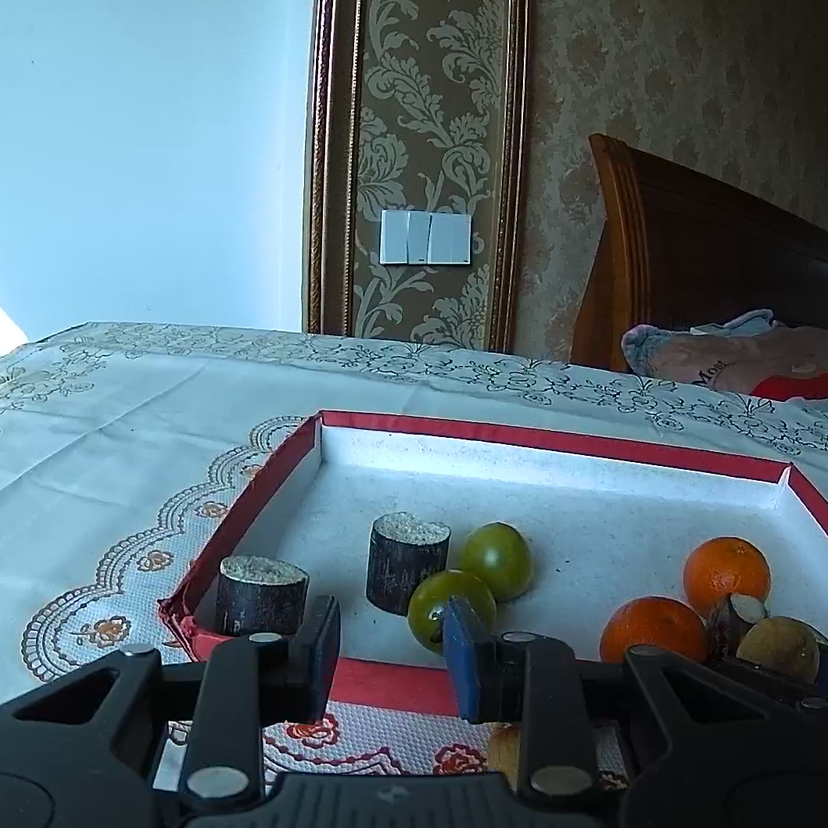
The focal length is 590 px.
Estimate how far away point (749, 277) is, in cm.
133.7
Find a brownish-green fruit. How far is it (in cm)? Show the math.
Location: (495, 554)
Opposite edges: (470, 533), (529, 584)
Apparent size = sqrt((529 - 470)**2 + (584 - 533)**2) = 78 px
Physical size ~ 3.4 cm
Distance from the camera = focal length * physical size / apparent size = 590 * 3.4 / 78 = 25.7 cm
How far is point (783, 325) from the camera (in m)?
1.468
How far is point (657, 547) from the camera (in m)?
0.291
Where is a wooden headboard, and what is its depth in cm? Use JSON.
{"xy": [690, 250], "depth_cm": 116.7}
